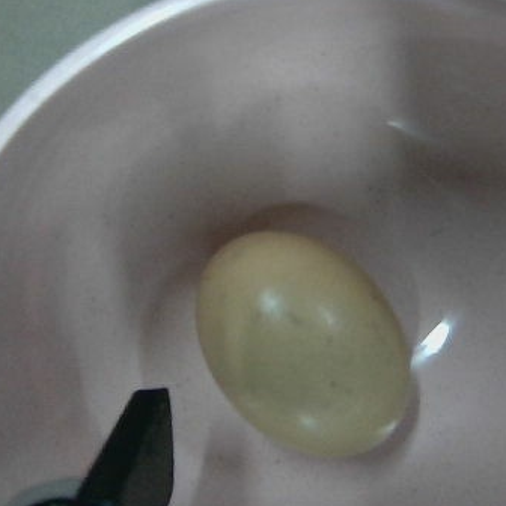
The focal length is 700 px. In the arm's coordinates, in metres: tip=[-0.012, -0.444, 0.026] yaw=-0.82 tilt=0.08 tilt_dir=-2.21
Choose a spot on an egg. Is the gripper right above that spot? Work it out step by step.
Egg: at (298, 332)
Spot straight below the gripper: (379, 405)
Gap right in the picture ≈ -0.018 m
Gap up in the picture ≈ 0.021 m
Picture right, in the arm's axes = (cos(yaw), sin(yaw)) = (cos(-0.82), sin(-0.82)) = (0.682, -0.731)
Picture up, in the arm's axes = (-sin(yaw), cos(yaw)) = (0.731, 0.682)
Move = gap right · picture right + gap up · picture up = -0.018 · (0.682, -0.731) + 0.021 · (0.731, 0.682) = (0.003, 0.027) m
Target = tip + move = (-0.012, -0.444) + (0.003, 0.027) = (-0.009, -0.417) m
Length of the move = √(0.003² + 0.027²) = 0.027 m
Lined up (within 0.02 m)? 0.027 ≥ 0.02, so no
